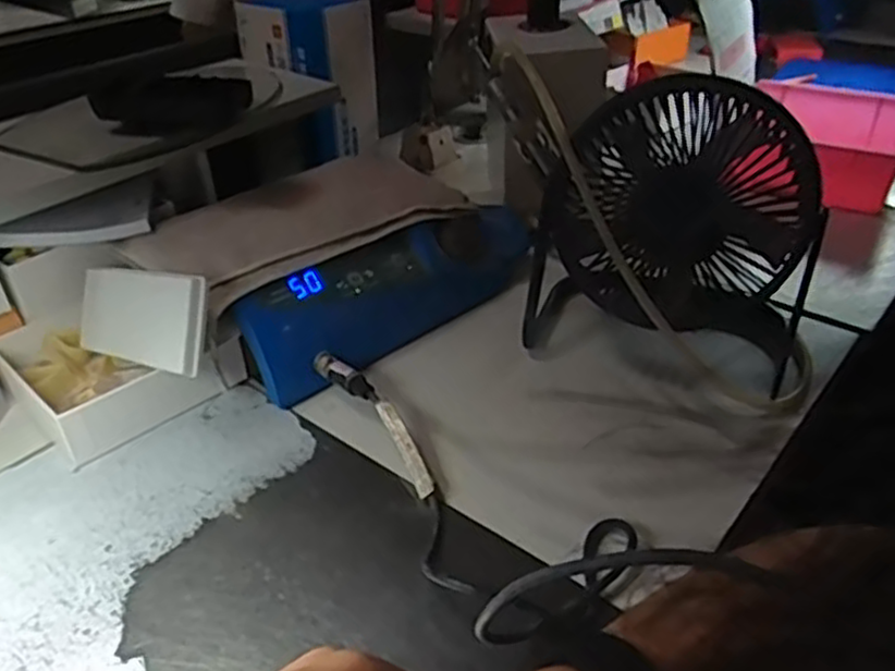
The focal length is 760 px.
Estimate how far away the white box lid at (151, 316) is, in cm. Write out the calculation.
Endpoints: (80, 325), (206, 325)
Real size ≈ 8.1 cm
Size in the image = 206 - 80 = 126 px
Distance = focal length · real size / size in the image = 760 · 8.1 / 126 = 48.9 cm
